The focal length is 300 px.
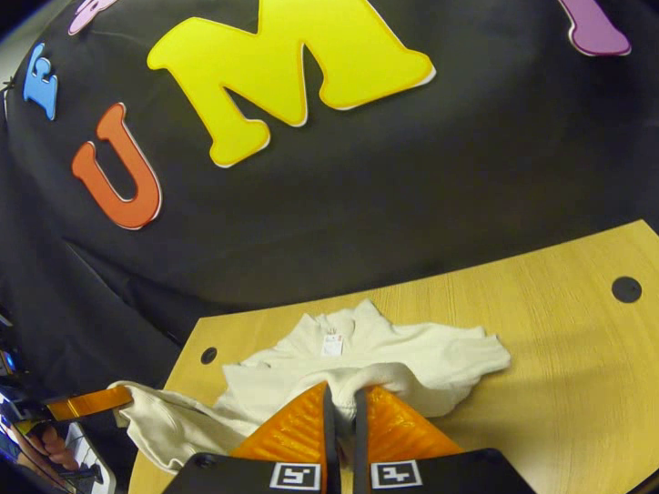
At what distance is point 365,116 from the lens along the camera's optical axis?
355 millimetres

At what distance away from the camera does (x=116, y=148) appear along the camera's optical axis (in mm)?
479

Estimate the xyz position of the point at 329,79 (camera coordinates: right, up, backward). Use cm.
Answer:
(-0.3, 25.2, -32.8)

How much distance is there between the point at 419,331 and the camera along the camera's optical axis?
1.354 feet

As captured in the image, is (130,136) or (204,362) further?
(204,362)

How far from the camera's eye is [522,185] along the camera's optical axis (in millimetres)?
360

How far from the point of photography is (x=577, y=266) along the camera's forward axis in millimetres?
358

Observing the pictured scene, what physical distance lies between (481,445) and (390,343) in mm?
230

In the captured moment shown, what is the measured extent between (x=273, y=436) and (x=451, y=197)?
0.416 metres

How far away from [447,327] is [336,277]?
0.832ft

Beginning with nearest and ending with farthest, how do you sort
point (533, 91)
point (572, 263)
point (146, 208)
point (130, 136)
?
point (533, 91) < point (572, 263) < point (130, 136) < point (146, 208)

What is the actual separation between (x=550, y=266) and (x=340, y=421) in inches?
18.53

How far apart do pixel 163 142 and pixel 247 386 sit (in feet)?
1.744

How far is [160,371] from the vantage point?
0.881 meters

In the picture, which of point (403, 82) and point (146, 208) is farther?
point (146, 208)

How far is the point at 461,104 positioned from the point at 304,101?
21.1cm

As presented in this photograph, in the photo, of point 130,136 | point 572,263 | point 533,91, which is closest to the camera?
point 533,91

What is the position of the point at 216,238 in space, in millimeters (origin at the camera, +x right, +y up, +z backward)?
(-238, 21, -580)

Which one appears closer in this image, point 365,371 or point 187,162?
point 365,371

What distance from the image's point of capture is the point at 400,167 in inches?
15.54

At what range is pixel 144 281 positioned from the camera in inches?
30.26

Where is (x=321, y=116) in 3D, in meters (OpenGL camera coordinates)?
(-0.012, 0.205, -0.369)

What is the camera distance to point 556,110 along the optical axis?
265 mm
